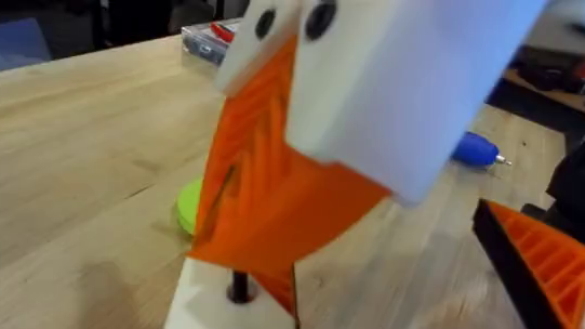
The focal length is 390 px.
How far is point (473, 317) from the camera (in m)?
0.379
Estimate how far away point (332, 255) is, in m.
0.404
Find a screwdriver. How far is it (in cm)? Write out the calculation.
Location: (476, 152)
Edge pixels: (479, 166), (489, 141)
Size in the image = sqrt((489 - 479)**2 + (166 - 141)**2) = 27 px
Actual size ~ 4.0 cm
Depth = focal length * actual size / size in the image = 390 * 4.0 / 27 = 57.8 cm
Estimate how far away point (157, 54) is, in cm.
70.6
